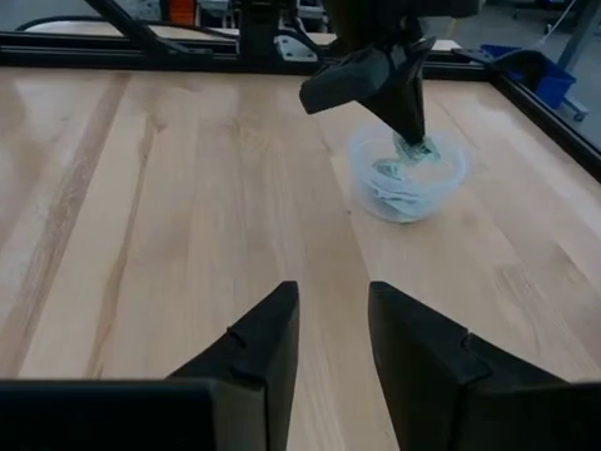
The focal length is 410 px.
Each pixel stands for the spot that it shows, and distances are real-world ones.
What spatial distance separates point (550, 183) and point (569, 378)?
245 millimetres

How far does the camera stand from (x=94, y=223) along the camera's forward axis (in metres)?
0.329

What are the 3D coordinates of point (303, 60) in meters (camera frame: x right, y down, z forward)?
(0.004, -0.232, 0.572)

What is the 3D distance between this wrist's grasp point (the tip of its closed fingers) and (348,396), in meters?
0.162

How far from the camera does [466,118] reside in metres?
0.538

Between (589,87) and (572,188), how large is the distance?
2.942m

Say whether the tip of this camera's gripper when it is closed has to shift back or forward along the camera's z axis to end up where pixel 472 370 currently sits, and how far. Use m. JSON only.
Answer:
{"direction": "back", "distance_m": 0.048}

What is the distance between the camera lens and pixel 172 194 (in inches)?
14.32

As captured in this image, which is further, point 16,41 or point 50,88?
point 16,41

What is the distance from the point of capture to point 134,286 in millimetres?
288

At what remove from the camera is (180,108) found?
0.479 m

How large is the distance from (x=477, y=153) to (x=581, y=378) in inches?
10.82

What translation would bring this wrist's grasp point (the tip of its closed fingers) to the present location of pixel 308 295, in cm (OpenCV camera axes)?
(-0.3, 3.2, 19.0)

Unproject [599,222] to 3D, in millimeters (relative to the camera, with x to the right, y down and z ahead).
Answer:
(294, -3, 403)

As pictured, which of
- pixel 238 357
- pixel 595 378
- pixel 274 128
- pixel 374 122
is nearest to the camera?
pixel 238 357

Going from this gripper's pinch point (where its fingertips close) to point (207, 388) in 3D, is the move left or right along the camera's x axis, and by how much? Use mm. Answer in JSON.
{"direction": "left", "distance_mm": 16}

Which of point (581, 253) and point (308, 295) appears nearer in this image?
point (308, 295)

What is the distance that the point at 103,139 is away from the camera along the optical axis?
1.367ft

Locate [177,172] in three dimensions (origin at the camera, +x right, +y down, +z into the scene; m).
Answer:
(-0.119, -0.051, 0.389)

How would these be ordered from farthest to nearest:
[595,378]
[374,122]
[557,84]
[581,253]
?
[557,84] > [374,122] > [581,253] > [595,378]

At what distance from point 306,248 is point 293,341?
24.9 cm

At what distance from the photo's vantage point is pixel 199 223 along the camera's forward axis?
34.1cm

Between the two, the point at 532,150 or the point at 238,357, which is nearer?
the point at 238,357

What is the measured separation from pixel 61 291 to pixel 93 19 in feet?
1.741

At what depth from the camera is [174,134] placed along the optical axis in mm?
437

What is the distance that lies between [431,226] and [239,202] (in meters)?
0.175

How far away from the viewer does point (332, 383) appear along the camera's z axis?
0.823ft
